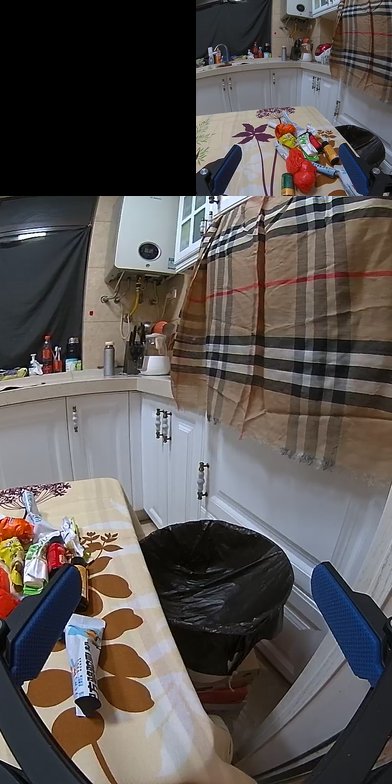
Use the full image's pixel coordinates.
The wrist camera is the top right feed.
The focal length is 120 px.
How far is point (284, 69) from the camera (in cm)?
118.0
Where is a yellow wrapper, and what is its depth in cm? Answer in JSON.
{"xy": [288, 139], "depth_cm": 31.7}
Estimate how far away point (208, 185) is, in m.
0.054
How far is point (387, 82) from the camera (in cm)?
38.6
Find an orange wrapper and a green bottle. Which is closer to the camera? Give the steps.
Orange wrapper: pixel (285, 129), depth ≈ 33.9 cm
Green bottle: pixel (287, 188), depth ≈ 18.8 cm
Compare the depths: 18.8 < 33.9
Closer to the camera: green bottle
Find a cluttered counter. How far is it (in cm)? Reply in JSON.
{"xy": [229, 67], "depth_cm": 96.2}
